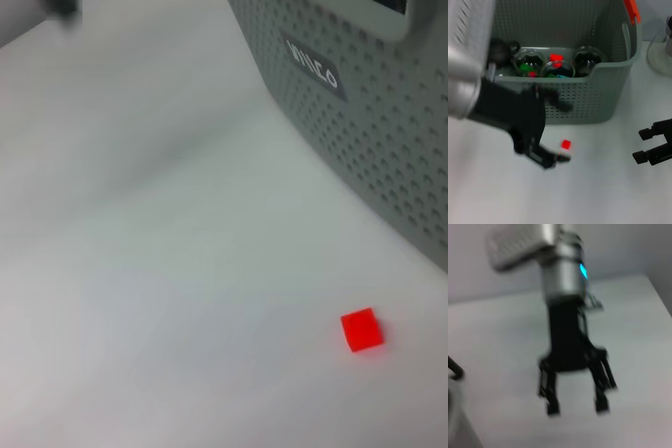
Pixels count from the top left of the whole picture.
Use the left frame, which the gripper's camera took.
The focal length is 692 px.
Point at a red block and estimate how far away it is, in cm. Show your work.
Location: (362, 330)
Edges: (357, 310), (369, 349)
Apparent span = sqrt((369 - 357)**2 + (349 - 310)**2) = 41 px
Actual span ~ 1.9 cm
Depth = focal length * actual span / apparent span = 692 * 1.9 / 41 = 32.1 cm
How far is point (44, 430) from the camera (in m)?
0.373
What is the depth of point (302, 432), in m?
0.312
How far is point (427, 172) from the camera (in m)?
0.269
